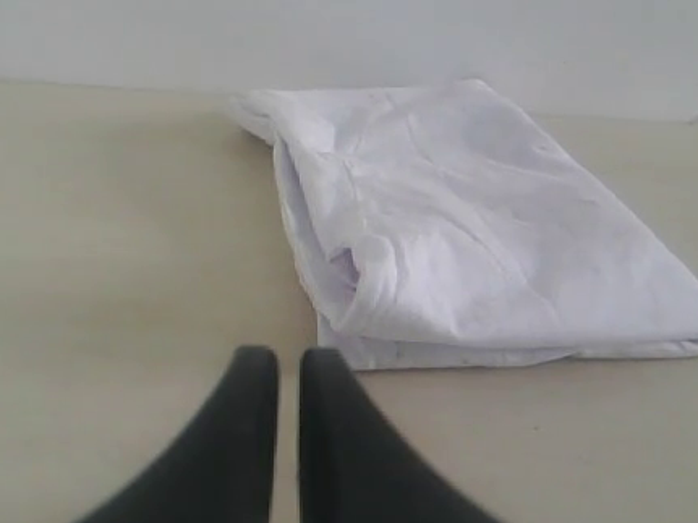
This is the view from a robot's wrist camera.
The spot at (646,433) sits 15.5 in from the camera.
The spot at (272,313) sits 17.1 in from the camera.
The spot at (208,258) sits 18.5 in from the camera.
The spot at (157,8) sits 24.3 in from the camera.
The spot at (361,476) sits 3.0 in from the camera.
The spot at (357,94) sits 24.7 in from the camera.
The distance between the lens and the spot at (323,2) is 24.4 in.
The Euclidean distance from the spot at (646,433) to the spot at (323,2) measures 15.7 in.
